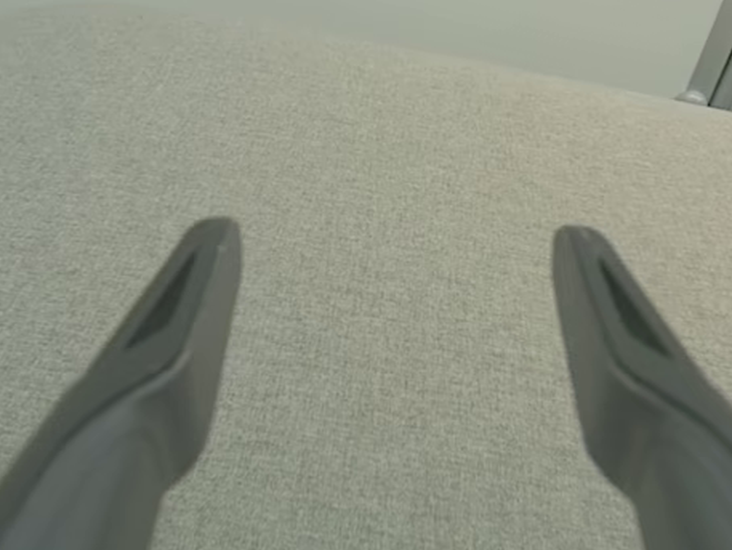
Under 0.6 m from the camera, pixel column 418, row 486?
yep
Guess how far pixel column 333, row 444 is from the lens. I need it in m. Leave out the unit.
0.261
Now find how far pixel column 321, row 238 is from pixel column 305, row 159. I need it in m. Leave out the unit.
0.061
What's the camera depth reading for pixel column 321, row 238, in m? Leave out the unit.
0.334
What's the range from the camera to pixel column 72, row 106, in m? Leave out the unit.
0.396
